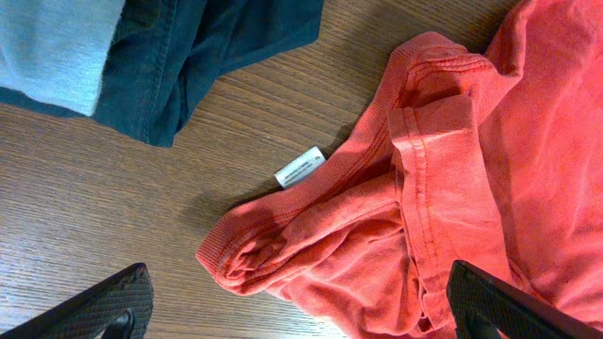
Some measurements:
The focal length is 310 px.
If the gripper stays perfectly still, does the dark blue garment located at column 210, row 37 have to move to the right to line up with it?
yes
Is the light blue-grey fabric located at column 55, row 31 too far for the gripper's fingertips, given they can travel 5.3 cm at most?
yes
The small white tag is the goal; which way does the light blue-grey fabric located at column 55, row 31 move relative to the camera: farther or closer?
farther
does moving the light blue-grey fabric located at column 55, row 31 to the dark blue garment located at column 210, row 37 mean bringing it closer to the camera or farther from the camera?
farther
